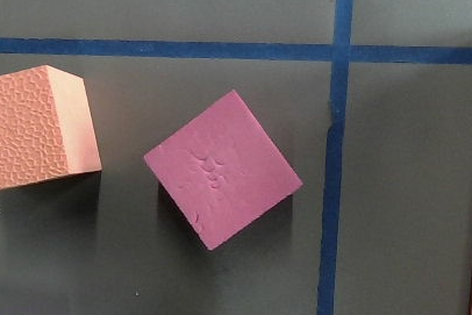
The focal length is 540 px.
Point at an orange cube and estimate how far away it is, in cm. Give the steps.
Pixel: (21, 122)
Opposite edges: (12, 74), (34, 182)
Apparent size = sqrt((34 - 12)**2 + (182 - 74)**2) = 110 px
True size ~ 5.9 cm
Distance = focal length * true size / apparent size = 540 * 5.9 / 110 = 29.0 cm
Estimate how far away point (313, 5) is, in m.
0.323
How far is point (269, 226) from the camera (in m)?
0.334
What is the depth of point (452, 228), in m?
0.321
